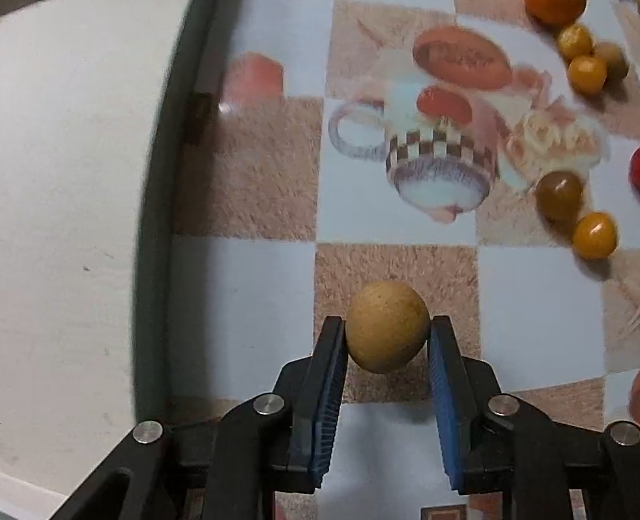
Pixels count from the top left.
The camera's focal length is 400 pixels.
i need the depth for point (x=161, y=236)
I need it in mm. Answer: about 140 mm
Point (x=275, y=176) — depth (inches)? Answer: about 6.3 in
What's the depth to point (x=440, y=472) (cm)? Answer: about 14.0 cm
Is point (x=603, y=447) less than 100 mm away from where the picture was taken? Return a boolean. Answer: true
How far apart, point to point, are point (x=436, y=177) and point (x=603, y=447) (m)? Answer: about 0.126 m
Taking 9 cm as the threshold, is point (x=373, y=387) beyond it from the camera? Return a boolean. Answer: true
